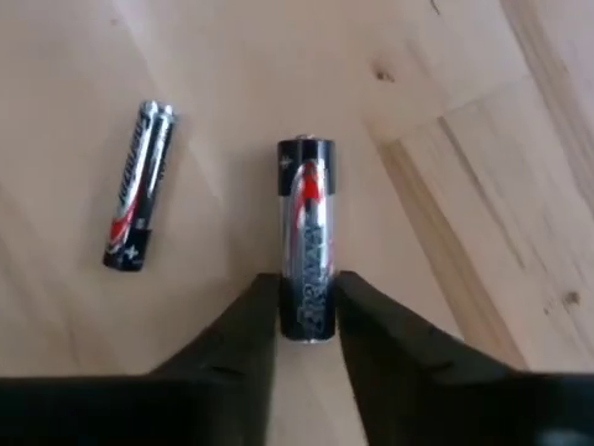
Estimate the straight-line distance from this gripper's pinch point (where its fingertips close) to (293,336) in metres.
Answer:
0.034

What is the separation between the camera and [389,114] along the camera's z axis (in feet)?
0.249

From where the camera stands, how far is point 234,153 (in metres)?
0.077

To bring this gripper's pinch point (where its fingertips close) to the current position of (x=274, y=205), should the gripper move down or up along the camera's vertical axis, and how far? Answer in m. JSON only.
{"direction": "up", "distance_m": 0.023}

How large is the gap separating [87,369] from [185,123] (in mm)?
57

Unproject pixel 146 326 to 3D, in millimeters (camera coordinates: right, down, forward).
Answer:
(-31, 21, 80)

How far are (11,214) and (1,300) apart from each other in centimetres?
1.9

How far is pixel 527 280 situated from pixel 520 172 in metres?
0.021

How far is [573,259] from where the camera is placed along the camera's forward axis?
0.266 ft

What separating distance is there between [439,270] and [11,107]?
0.293 feet

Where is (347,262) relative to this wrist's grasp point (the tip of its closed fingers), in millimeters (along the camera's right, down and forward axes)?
(6, -11, -28)

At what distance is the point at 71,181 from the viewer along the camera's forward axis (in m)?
0.076

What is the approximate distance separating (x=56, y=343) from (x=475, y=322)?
0.088 metres

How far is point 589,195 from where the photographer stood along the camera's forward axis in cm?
7.9

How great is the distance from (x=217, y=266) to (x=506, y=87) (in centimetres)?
6.4

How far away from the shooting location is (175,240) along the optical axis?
7.9cm

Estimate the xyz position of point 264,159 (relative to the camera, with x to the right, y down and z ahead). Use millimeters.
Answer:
(-6, -12, 77)

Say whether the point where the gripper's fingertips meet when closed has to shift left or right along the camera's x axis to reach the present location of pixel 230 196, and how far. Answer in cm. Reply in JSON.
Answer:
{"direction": "left", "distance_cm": 1.7}

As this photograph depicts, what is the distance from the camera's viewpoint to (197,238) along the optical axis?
0.260ft

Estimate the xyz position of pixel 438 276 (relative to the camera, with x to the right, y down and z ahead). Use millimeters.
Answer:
(28, 11, 82)

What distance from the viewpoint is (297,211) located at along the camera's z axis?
0.073 metres

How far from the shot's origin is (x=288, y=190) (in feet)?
0.243
